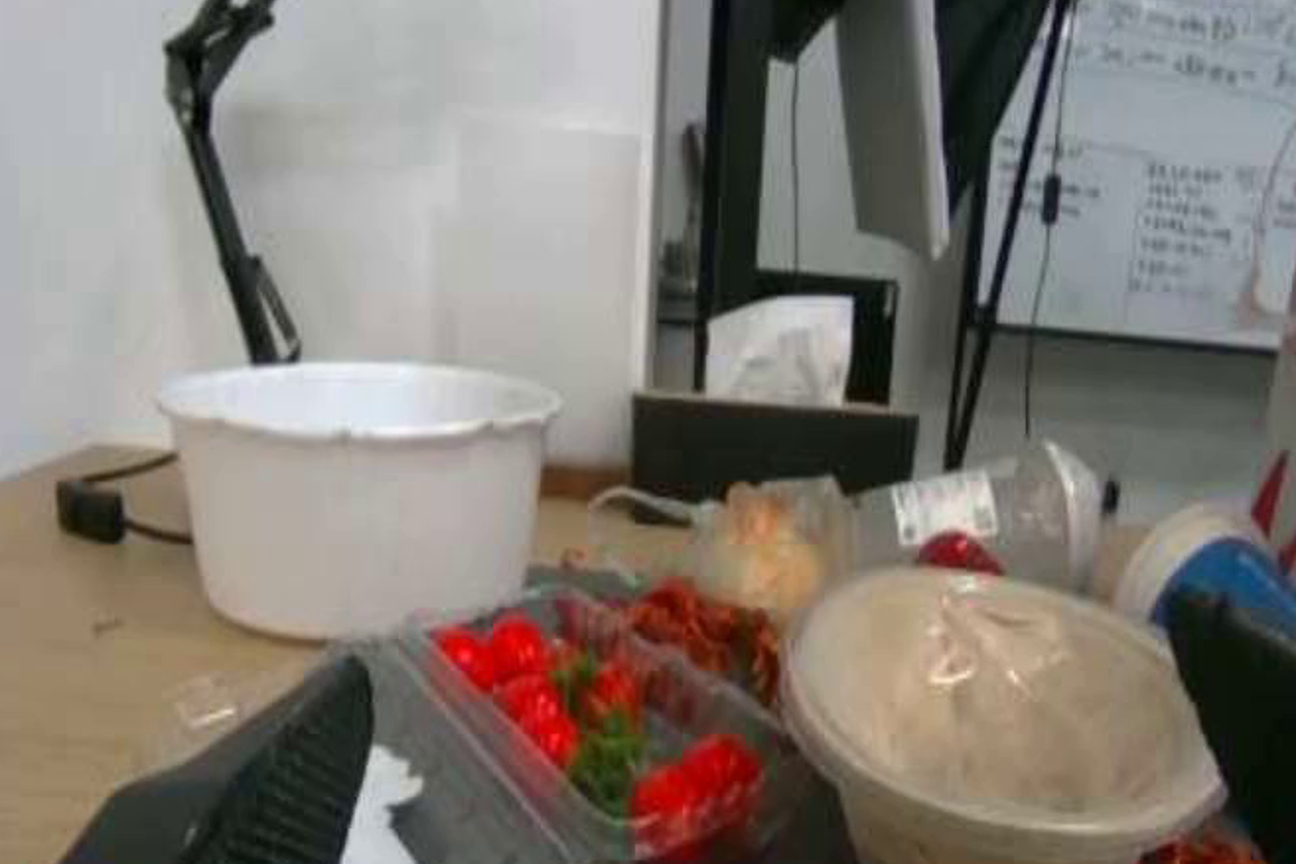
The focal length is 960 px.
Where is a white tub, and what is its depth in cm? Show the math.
Location: (363, 494)
Edge pixels: (190, 501), (535, 501)
Span in pixels = 535 - 190 = 345 px
True span ≈ 17.9 cm
Distance = focal length × true span / span in pixels = 960 × 17.9 / 345 = 49.8 cm
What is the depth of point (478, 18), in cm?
78.5
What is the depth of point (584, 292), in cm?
78.8
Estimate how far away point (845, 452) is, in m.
0.749
